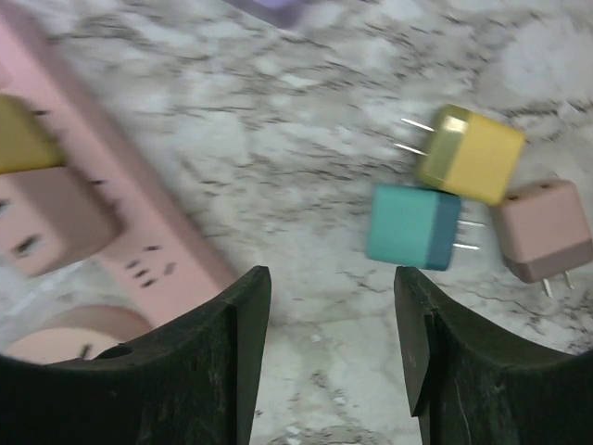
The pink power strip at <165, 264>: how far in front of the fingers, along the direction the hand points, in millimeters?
About 38 millimeters along the axis.

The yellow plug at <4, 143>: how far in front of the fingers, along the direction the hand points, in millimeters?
About 52 millimeters along the axis.

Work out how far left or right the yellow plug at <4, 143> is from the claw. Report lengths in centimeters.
That's 13.7 centimeters left.

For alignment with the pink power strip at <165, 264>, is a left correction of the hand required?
Yes.

